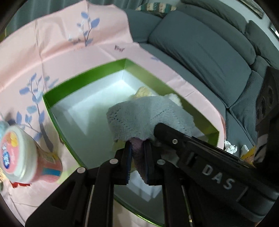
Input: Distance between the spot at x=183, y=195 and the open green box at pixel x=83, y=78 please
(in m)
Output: ~0.22 m
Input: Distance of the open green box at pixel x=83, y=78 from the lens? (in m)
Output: ~0.17 m
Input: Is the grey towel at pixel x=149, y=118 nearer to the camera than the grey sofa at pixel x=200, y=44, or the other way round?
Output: the grey towel
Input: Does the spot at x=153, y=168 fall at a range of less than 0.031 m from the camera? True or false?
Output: false
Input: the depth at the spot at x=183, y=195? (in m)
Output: ~0.04 m
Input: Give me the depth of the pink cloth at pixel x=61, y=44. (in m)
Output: ~0.28 m
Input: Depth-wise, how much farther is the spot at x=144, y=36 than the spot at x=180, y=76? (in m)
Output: ~0.16 m
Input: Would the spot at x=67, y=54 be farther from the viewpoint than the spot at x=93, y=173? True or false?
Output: true
